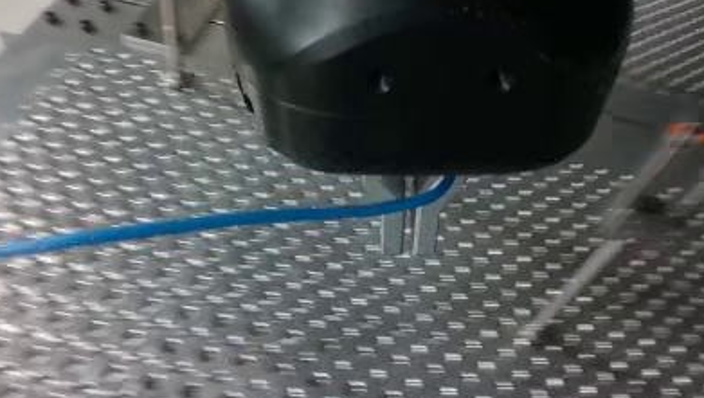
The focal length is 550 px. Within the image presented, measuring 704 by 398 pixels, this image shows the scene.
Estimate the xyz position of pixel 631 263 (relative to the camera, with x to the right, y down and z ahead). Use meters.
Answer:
(0.189, 0.044, 0.367)

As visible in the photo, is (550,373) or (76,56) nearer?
(550,373)

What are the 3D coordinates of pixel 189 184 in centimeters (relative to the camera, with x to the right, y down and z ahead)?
(-10.6, -0.9, 36.1)

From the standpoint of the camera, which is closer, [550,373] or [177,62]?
[550,373]

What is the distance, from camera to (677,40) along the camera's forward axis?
558mm

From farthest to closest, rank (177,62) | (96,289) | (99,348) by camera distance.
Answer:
(177,62) > (96,289) > (99,348)

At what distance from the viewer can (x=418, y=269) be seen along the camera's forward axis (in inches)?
13.43

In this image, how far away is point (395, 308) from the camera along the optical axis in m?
0.321

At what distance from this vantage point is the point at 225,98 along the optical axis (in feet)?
1.368

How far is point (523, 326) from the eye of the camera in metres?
0.324

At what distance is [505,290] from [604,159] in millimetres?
167

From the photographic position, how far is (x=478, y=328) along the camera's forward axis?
1.050 feet

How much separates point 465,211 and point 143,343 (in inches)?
8.60

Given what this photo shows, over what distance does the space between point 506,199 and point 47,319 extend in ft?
0.972

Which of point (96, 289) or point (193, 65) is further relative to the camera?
point (193, 65)

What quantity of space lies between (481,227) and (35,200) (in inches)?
11.03

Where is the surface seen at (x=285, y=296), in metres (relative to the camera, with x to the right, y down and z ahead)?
(-0.039, 0.057, 0.318)

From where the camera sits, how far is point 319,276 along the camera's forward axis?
32.9cm

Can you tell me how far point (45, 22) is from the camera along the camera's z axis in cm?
44.5

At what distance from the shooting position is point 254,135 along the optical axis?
396mm

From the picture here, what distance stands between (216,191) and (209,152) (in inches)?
1.42

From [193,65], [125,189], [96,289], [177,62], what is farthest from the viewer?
[193,65]

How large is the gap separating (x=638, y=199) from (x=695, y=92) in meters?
0.356
